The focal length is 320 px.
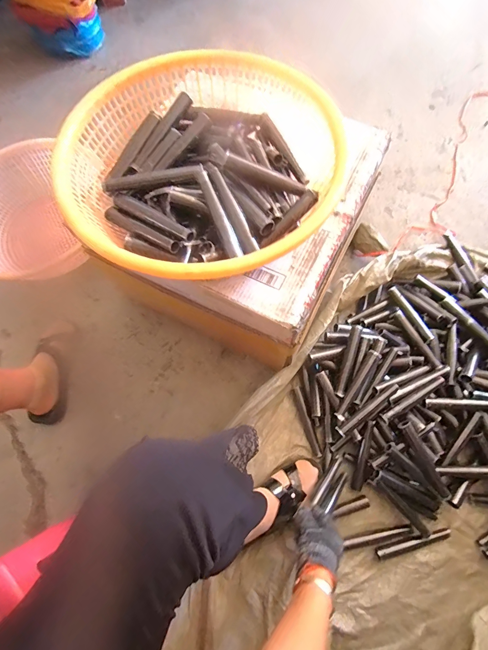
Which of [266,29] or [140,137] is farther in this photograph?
[266,29]

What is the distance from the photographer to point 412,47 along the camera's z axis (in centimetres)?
109.0

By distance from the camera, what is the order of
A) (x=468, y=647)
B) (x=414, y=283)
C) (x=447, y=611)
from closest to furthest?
(x=468, y=647), (x=447, y=611), (x=414, y=283)

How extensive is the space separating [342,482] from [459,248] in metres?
0.629

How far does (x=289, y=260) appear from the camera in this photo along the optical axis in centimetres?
52.2

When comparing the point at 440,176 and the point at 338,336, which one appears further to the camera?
the point at 440,176

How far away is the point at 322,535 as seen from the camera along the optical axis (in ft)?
1.650

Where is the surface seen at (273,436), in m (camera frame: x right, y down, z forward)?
(0.064, 0.241, 0.696)

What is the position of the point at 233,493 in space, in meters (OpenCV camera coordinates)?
(-0.009, 0.155, 0.297)

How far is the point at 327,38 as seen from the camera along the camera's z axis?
1.127m

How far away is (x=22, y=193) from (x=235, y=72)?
0.740 m

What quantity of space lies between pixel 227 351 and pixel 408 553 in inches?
21.51

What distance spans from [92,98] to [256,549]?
83.3cm

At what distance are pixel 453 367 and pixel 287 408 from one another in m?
0.360

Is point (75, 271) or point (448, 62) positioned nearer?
point (75, 271)

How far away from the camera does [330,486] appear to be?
625mm

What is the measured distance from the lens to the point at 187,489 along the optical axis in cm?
28.1

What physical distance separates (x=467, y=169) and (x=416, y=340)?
1.955 ft

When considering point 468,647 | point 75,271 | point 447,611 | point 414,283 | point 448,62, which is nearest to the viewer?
point 468,647

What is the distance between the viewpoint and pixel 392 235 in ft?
2.836

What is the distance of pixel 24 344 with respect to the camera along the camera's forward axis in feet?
2.645

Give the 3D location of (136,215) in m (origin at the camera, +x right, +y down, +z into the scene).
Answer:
(-0.161, -0.164, 0.485)

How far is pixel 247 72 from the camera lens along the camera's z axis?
52.6 cm
